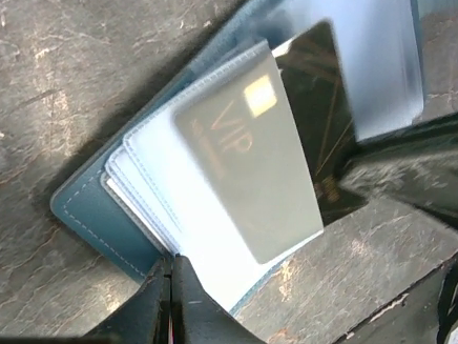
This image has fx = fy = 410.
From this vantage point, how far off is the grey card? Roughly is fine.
13 centimetres.
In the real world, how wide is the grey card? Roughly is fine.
3 centimetres.
